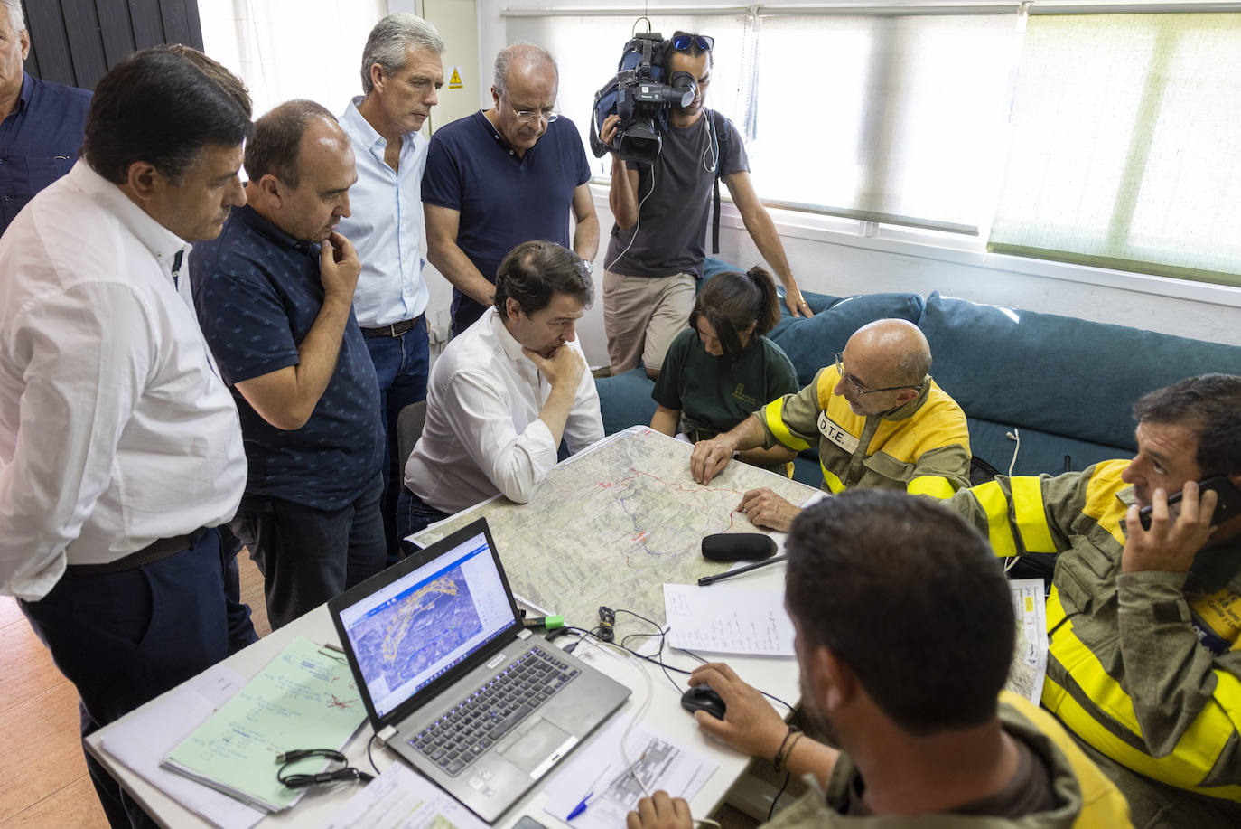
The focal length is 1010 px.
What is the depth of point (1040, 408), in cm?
261.4
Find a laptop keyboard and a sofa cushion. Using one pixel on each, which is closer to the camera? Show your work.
Laptop keyboard: pixel (493, 710), depth ≈ 135.6 cm
Sofa cushion: pixel (836, 327), depth ≈ 292.3 cm
Compare the depths: 135.6 < 292.3
Answer: laptop keyboard
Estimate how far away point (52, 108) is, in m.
2.171
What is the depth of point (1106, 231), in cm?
279.3
